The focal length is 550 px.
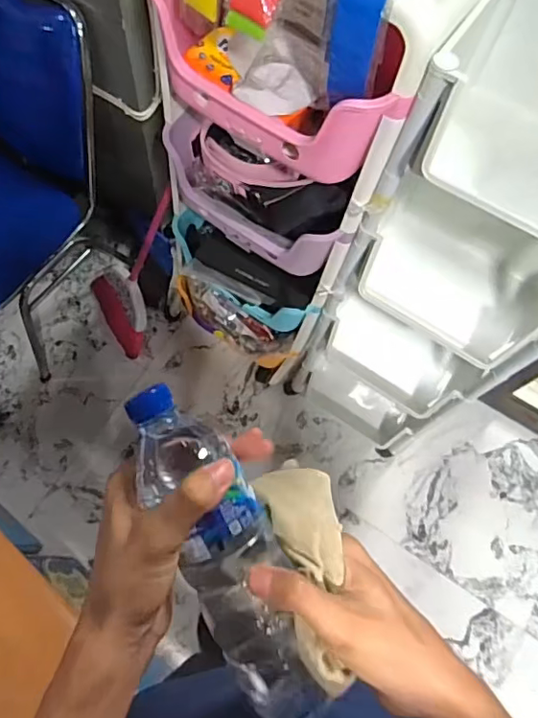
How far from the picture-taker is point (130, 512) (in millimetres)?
361

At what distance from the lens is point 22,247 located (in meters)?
1.53

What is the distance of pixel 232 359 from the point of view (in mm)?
1742

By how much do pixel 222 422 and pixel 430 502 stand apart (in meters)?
0.65

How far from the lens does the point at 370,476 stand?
169.4 cm

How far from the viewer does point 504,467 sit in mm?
1763

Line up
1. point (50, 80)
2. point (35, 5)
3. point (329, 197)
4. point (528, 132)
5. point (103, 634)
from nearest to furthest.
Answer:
point (103, 634), point (528, 132), point (329, 197), point (35, 5), point (50, 80)

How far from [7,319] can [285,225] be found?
119.5 cm

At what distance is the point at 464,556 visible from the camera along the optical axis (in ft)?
5.49

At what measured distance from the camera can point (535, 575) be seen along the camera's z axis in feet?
5.48

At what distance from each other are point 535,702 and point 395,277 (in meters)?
1.21

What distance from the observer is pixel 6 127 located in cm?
138.7

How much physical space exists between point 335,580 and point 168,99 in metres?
0.83

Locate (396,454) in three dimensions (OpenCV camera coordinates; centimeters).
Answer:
(36.8, 27.4, 169.1)

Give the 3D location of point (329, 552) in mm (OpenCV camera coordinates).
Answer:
(37, 123, 371)

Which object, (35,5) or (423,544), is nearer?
(35,5)

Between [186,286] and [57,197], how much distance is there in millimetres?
498

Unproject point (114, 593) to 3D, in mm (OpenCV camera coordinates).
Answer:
(-93, 139, 334)

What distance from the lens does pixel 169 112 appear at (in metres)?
0.93

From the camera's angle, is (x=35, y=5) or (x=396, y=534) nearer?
(x=35, y=5)

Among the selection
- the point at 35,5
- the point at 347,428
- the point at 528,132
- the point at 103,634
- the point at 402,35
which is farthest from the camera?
the point at 347,428

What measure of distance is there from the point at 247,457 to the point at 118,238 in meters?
1.62

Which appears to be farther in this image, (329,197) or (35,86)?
(35,86)
